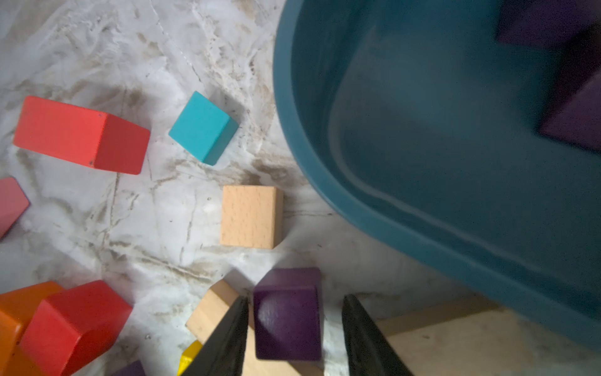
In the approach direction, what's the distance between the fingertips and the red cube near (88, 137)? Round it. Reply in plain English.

Counting only the direction the gripper points, the red cube near (88, 137) is ahead of the jaw tips by 5 centimeters.

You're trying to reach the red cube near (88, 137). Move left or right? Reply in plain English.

Relative to the gripper, the red cube near (88, 137) is on the left.

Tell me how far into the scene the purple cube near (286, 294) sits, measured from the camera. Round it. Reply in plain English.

The purple cube near (286, 294) lies at roughly 9 centimeters from the camera.

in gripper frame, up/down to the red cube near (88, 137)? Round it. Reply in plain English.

In the gripper frame, the vertical correction needed to align with the red cube near (88, 137) is 6 centimeters up.

